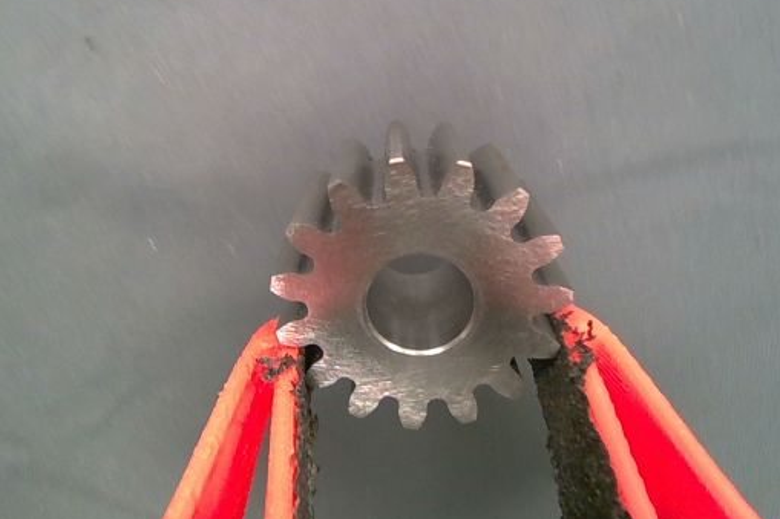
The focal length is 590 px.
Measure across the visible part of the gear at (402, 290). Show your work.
Actual size ≈ 3.4 cm
Endpoints: (321, 347), (528, 203)
Apparent size = sqrt((528 - 321)^2 + (347 - 203)^2) = 252 px
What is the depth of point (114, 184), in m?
0.16
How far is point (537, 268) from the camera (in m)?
0.08
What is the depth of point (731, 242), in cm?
16.2
